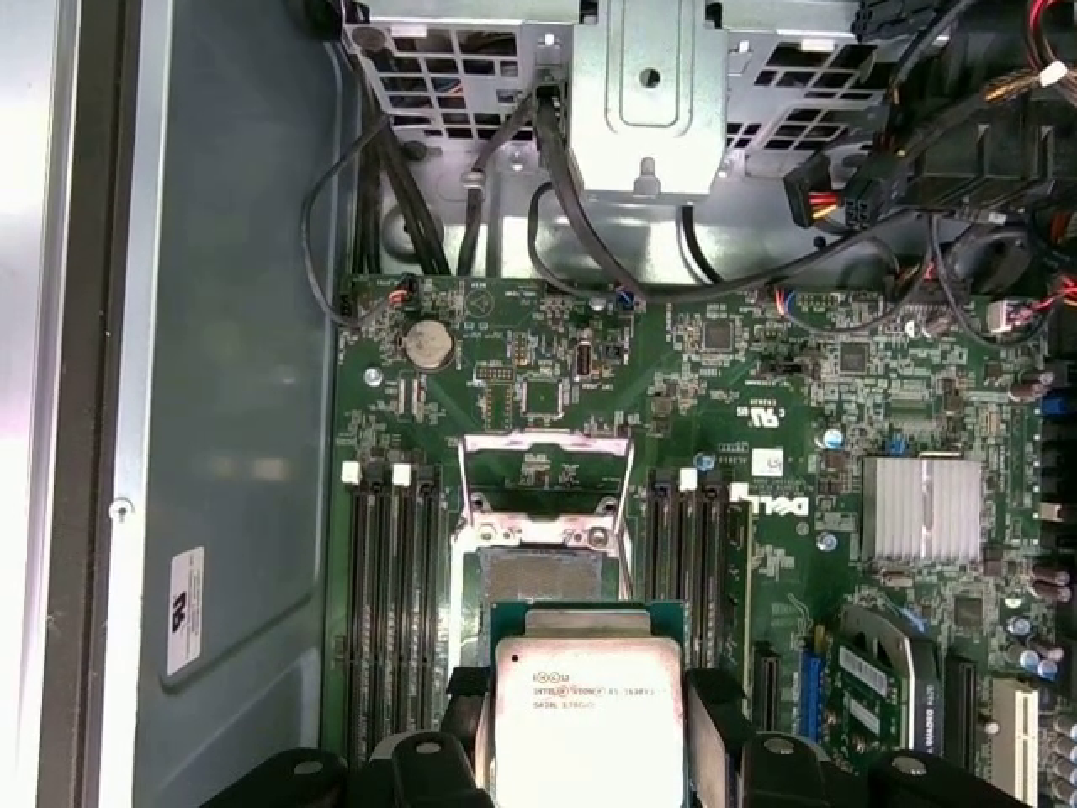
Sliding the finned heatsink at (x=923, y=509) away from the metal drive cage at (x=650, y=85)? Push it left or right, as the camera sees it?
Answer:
right
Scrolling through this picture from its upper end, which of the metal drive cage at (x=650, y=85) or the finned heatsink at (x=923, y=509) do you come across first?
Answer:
the metal drive cage
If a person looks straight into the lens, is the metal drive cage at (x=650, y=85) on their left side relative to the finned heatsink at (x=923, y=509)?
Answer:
no
